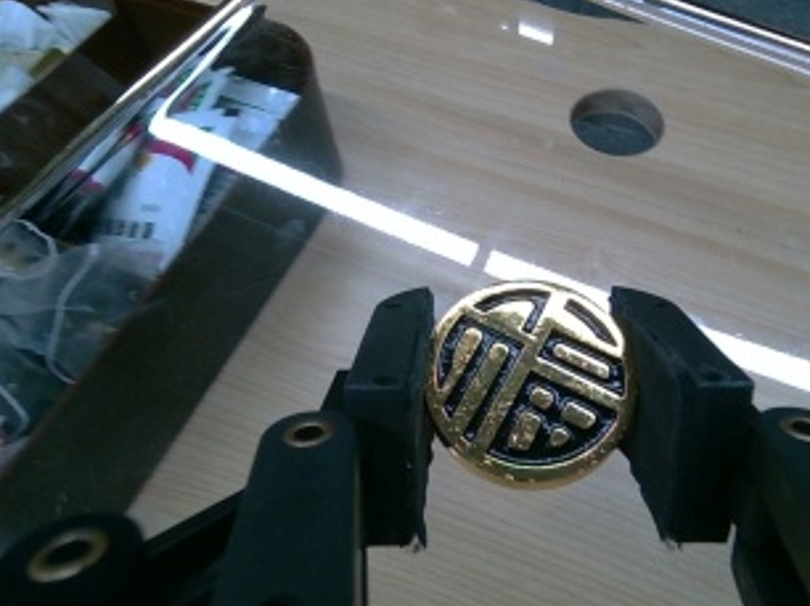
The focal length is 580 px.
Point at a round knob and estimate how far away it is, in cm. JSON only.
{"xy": [528, 382], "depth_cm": 8.4}
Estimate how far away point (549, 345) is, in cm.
8.6
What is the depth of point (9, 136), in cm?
24.9
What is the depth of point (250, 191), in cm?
21.8
